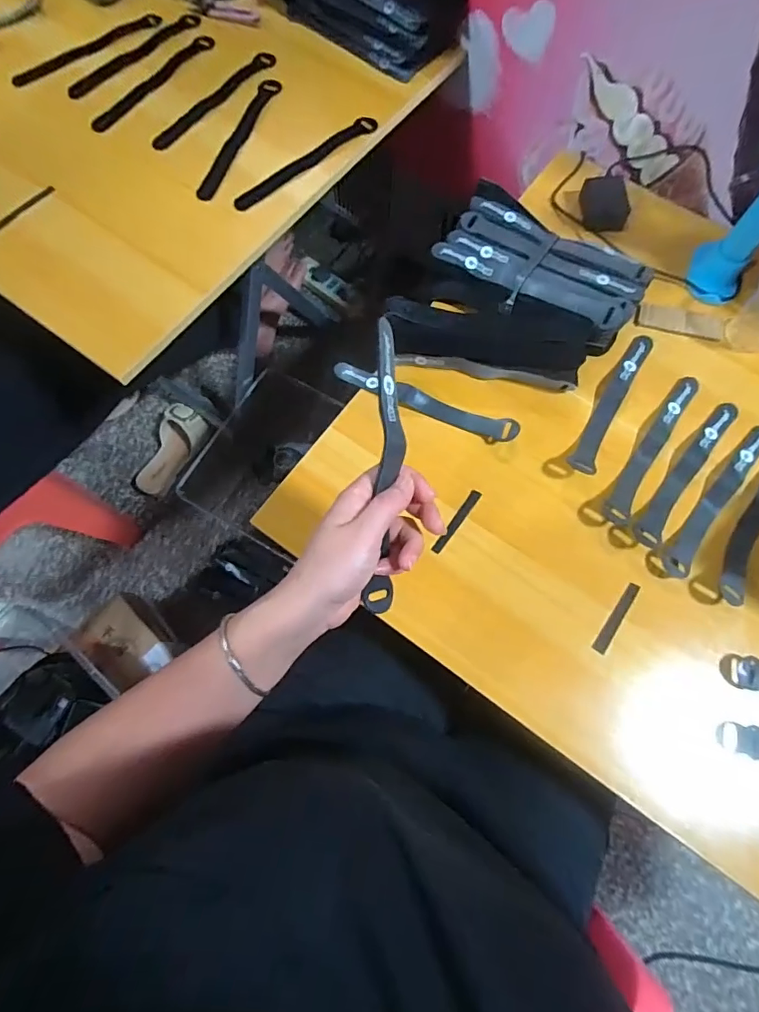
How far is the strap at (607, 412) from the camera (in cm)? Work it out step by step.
Opposite edges: (640, 336), (577, 471)
Real span ≈ 14.6 cm
Span in the image = √((640 - 577)² + (471 - 336)²) = 149 px
Focal length ≈ 490 px
Depth = focal length × real span / span in the image = 490 × 14.6 / 149 = 48.0 cm
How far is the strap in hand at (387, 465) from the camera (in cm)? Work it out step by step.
Opposite edges: (391, 325), (374, 614)
Real span ≈ 19.6 cm
Span in the image = √((391 - 374)² + (614 - 325)²) = 289 px
Depth = focal length × real span / span in the image = 490 × 19.6 / 289 = 33.2 cm
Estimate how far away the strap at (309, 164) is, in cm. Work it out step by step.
Opposite edges: (234, 206), (375, 120)
Real span ≈ 18.8 cm
Span in the image = √((375 - 234)² + (206 - 120)²) = 165 px
Depth = focal length × real span / span in the image = 490 × 18.8 / 165 = 55.8 cm
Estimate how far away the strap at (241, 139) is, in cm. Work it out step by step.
Opposite edges: (275, 79), (199, 199)
Real span ≈ 16.6 cm
Span in the image = √((275 - 199)² + (199 - 79)²) = 142 px
Depth = focal length × real span / span in the image = 490 × 16.6 / 142 = 57.3 cm
